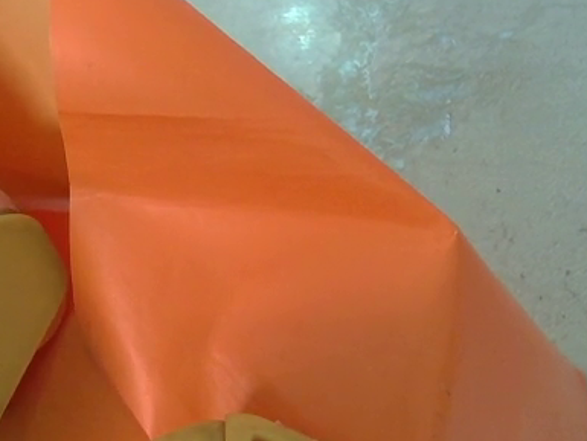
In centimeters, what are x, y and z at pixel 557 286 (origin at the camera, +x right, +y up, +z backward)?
(9.6, -2.4, -23.0)

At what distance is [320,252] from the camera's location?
0.097 meters

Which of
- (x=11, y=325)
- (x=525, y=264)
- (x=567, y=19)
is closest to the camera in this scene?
(x=11, y=325)

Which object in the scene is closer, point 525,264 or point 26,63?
point 26,63

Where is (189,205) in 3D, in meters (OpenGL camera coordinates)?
(-0.017, 0.002, -0.097)

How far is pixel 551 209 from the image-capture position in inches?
9.45

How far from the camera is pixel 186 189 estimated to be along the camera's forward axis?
0.317 ft

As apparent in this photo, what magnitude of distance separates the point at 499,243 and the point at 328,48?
140 mm

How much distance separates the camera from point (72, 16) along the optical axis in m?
0.091

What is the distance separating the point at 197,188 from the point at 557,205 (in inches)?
7.22

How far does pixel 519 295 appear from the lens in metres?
0.235

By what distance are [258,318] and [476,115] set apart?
0.201 metres

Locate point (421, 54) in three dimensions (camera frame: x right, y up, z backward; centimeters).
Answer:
(6.0, 7.8, -29.2)

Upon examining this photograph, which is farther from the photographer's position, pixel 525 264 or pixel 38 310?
pixel 525 264

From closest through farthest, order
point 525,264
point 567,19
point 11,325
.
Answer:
point 11,325
point 525,264
point 567,19

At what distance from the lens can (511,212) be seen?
24.7 cm

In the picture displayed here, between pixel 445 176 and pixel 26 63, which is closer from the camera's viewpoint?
pixel 26 63

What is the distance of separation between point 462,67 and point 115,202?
0.220 meters

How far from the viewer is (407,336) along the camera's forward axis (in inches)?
3.84

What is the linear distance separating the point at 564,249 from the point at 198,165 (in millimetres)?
180

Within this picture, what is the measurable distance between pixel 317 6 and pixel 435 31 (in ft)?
0.243

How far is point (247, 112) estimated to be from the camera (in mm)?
96

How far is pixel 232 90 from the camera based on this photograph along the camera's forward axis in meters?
0.095
